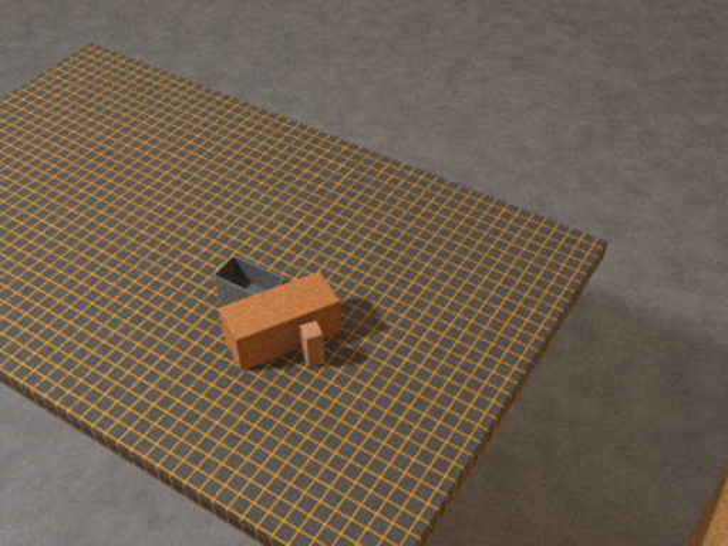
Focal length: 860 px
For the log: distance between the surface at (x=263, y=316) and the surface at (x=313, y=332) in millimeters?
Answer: 58 millimeters
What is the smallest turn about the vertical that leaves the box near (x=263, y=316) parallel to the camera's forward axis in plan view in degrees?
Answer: 63°
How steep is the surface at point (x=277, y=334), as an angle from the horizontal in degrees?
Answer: 90°
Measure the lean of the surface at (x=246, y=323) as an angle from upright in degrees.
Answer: 90°
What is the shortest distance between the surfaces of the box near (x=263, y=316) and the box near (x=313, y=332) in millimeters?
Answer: 9 millimeters
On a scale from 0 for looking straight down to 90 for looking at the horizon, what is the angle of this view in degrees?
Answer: 44°
